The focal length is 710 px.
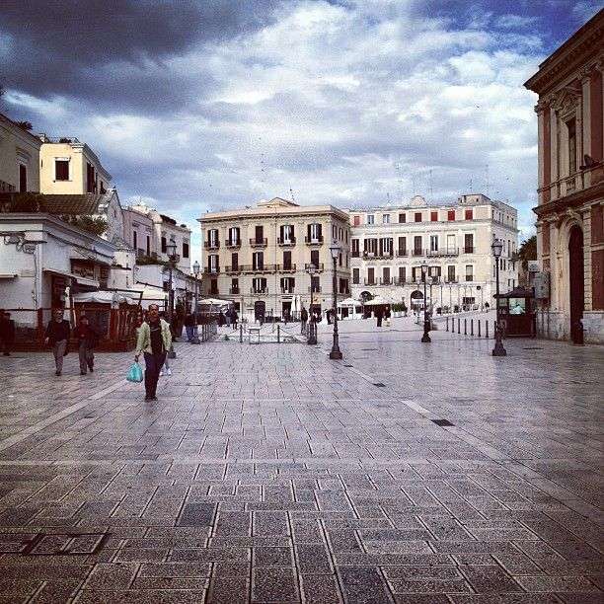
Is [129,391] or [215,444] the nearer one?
[215,444]

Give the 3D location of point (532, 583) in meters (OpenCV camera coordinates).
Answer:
(1.26, 1.54, 3.91)

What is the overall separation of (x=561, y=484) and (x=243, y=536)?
2.94 m

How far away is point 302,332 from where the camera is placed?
4166cm

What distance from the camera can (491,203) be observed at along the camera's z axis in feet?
256

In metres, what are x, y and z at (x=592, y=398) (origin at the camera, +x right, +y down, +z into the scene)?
(4.74, 1.57, 11.66)

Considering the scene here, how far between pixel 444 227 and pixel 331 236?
12730 millimetres

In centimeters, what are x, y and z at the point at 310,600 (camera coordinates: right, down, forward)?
(4, 155, 370)

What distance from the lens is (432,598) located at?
3729 mm

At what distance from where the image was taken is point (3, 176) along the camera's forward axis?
111 feet

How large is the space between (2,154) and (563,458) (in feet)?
106

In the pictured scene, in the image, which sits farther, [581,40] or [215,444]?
[581,40]

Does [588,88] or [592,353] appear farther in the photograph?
[588,88]

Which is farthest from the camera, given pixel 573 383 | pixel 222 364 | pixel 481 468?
pixel 222 364

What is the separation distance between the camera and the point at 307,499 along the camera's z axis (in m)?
5.64

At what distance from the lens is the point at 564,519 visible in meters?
5.09

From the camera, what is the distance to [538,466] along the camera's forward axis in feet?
22.4

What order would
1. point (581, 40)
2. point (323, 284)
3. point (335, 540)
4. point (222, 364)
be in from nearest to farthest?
point (335, 540) → point (222, 364) → point (581, 40) → point (323, 284)

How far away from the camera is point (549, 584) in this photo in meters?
3.90

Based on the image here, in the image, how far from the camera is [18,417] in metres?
9.91

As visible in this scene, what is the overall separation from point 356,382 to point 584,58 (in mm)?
18329

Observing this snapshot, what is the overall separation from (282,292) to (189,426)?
70.1m

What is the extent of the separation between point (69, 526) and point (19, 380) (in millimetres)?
10985
